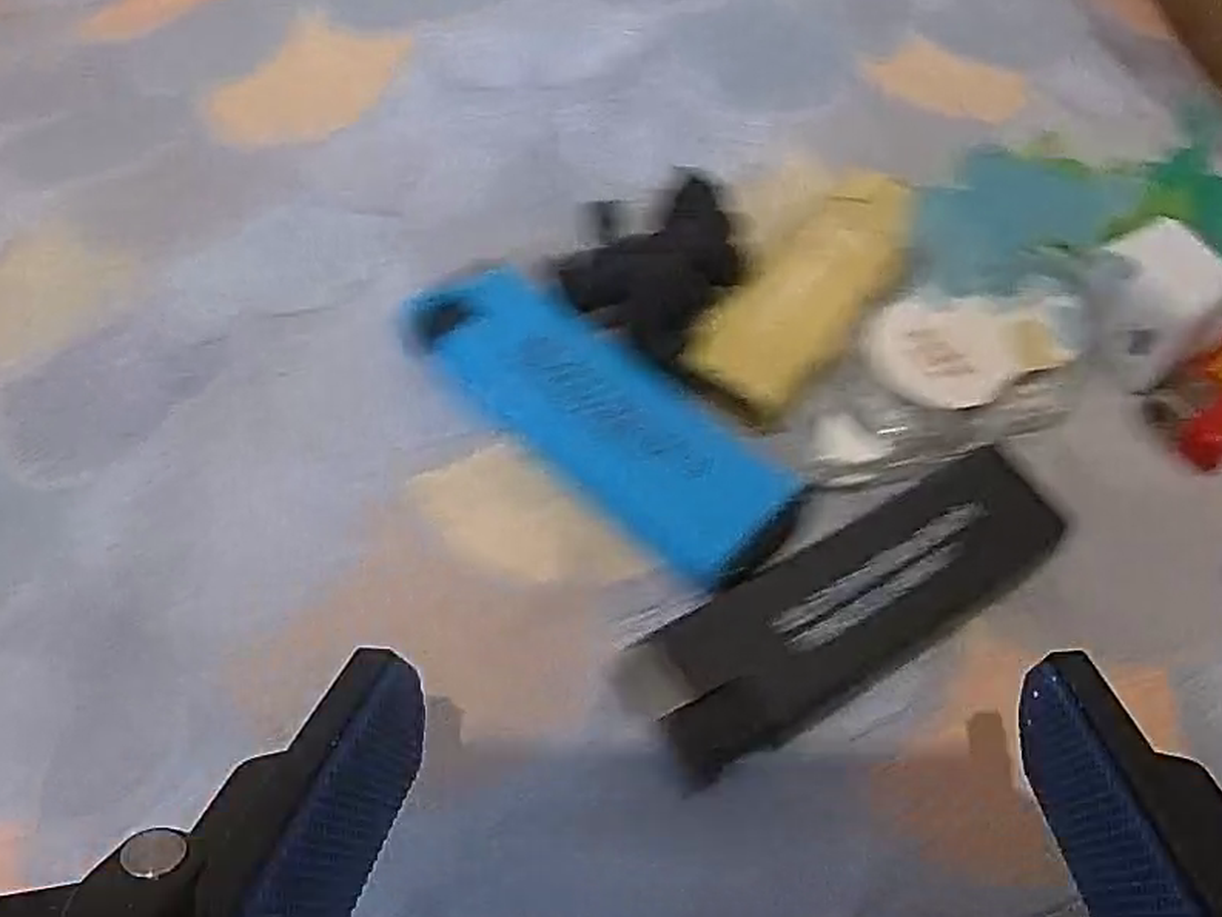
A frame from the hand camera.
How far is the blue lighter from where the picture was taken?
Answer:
about 15.7 cm
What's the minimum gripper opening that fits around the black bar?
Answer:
about 2.4 cm
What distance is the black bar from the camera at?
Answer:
about 14.4 cm
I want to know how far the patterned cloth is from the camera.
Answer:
about 15.9 cm
